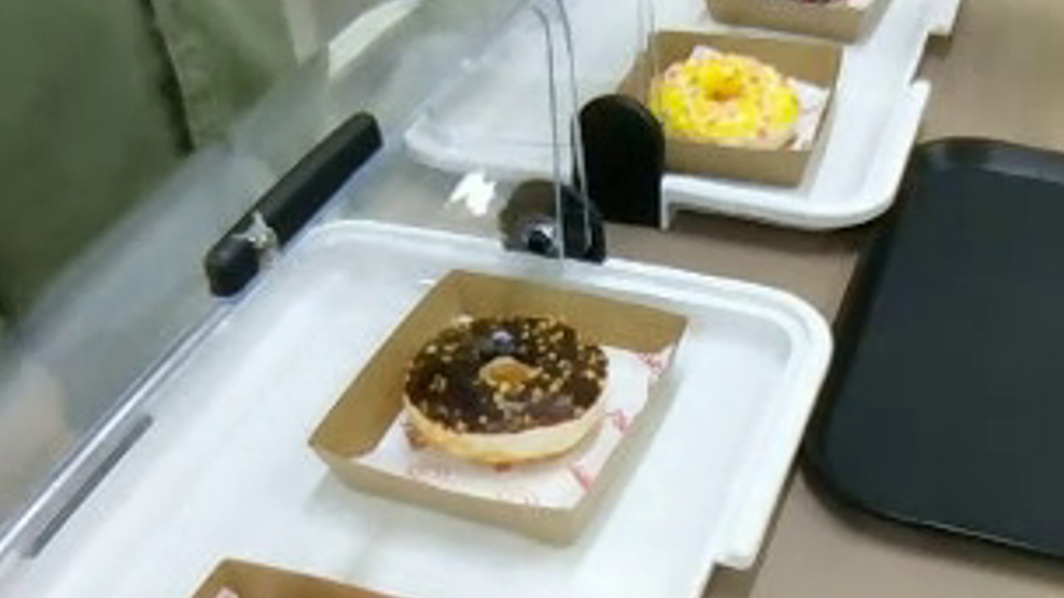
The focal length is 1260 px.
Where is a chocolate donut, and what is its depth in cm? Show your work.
Pixel: (505, 389)
Opposite edges: (407, 389), (603, 389)
Apparent size = 603 − 407 = 196 px
Real size ≈ 9.1 cm
Depth = focal length × real size ÷ apparent size = 1260 × 9.1 ÷ 196 = 58.5 cm
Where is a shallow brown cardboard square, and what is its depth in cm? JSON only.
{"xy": [351, 428], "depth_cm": 56.9}
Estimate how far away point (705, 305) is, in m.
0.630
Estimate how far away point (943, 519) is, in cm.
54.0
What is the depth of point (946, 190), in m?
0.734
